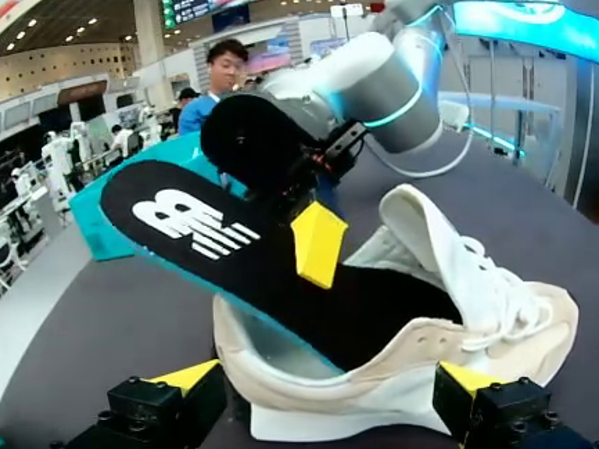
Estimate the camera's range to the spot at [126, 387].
The spot at [126, 387] sits about 6.6cm away.

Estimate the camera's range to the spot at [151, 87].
The spot at [151, 87] sits about 625.3cm away.

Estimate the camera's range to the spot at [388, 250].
The spot at [388, 250] sits about 18.2cm away.

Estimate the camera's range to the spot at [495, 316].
The spot at [495, 316] sits about 13.2cm away.

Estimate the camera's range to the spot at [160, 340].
The spot at [160, 340] sits about 29.0cm away.

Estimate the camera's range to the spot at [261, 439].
The spot at [261, 439] sits about 17.8cm away.

